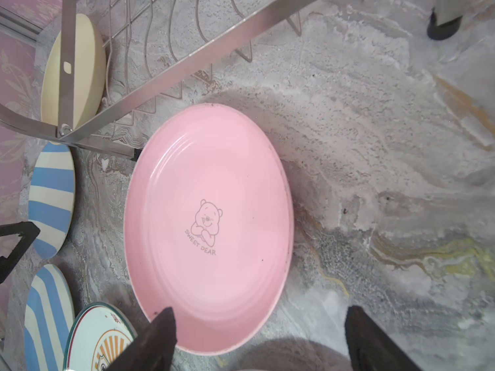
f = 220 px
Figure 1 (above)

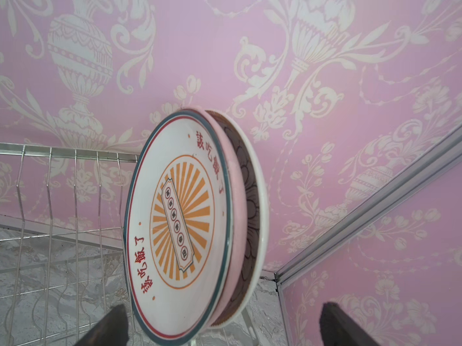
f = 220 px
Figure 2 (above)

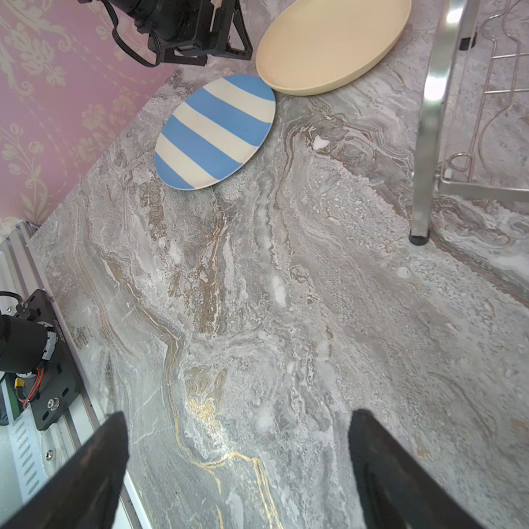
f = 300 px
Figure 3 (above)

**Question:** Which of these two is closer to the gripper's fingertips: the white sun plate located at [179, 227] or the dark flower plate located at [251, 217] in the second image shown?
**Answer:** dark flower plate

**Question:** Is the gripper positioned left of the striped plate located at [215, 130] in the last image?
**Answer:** No.

